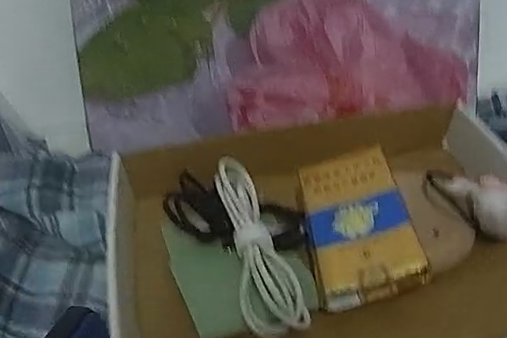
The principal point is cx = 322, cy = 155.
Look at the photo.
Express the location of the gold-and-blue packet relative to the camera as a 3D vector in m, with the axes being x forward, y left, z up.

[0.272, -0.020, -0.042]

pos of the flat green pouch relative to cam, x forward, y left, z up, in m

[0.268, 0.062, -0.071]

